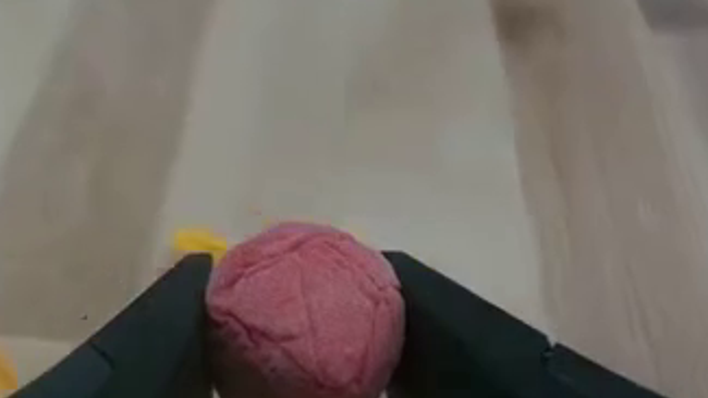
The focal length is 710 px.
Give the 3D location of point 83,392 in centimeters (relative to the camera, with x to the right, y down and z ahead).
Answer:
(-2.4, 1.7, 6.1)

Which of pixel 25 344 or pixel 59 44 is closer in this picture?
pixel 25 344

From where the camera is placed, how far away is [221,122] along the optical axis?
0.621 ft

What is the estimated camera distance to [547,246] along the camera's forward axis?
0.560 feet

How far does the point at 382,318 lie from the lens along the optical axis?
95 mm

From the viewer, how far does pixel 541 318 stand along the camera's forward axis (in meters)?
0.159

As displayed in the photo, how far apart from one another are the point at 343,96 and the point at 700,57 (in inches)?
4.02

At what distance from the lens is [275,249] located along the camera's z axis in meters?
0.099

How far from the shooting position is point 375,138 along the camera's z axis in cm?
18.9

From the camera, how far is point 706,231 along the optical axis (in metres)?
0.177

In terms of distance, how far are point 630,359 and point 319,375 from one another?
88 mm

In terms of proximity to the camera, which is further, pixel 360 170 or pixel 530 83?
pixel 530 83

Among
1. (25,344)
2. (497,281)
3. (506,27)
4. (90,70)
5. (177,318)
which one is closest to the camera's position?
(177,318)

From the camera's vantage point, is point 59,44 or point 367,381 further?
point 59,44

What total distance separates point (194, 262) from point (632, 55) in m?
0.162

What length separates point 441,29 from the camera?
22.0 cm

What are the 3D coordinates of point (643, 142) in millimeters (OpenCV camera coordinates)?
(72, -15, 194)

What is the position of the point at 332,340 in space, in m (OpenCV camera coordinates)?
(-0.003, 0.018, 0.091)

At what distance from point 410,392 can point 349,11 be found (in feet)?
0.510

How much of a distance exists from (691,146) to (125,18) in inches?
6.46

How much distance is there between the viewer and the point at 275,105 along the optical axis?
0.639 feet

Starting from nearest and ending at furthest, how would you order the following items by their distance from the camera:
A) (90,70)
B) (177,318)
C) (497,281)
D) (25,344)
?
(177,318), (25,344), (497,281), (90,70)

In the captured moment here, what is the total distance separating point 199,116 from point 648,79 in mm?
124
